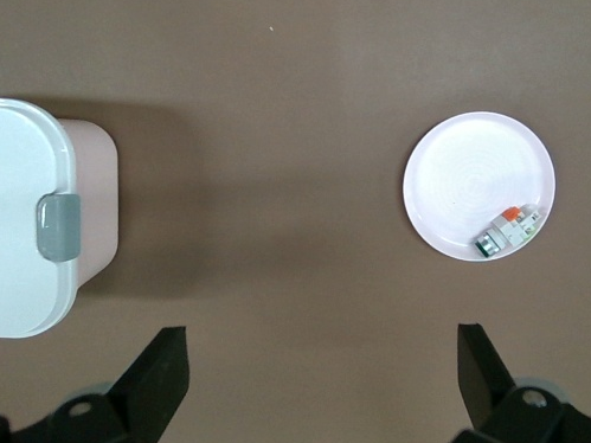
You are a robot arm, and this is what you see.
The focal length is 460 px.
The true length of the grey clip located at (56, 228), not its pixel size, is 6.7 cm.
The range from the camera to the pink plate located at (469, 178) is 57.0 cm.
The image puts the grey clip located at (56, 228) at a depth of 43.3 cm.
